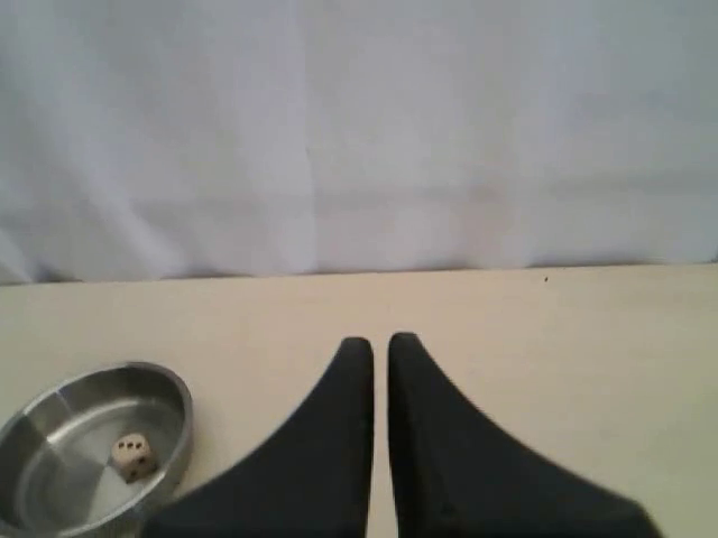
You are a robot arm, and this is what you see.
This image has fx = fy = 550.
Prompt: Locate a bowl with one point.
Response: <169, 388>

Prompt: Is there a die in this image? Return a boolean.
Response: true

